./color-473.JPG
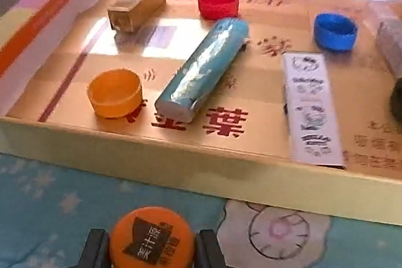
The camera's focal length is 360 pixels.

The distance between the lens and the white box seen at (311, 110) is 16.2 cm.
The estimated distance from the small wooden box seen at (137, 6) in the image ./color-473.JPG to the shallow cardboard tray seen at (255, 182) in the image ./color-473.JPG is 16.0 cm.
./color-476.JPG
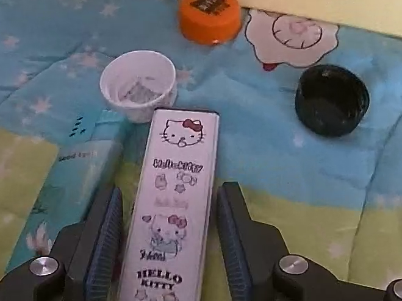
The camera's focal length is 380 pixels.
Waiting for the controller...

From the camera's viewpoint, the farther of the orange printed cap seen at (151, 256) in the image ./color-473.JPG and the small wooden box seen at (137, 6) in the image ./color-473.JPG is the small wooden box.
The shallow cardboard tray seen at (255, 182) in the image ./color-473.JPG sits 13.9 cm from the camera.
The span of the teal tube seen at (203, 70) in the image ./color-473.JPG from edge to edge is 2.2 cm.
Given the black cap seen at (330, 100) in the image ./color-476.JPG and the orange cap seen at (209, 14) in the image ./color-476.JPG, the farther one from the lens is the orange cap.
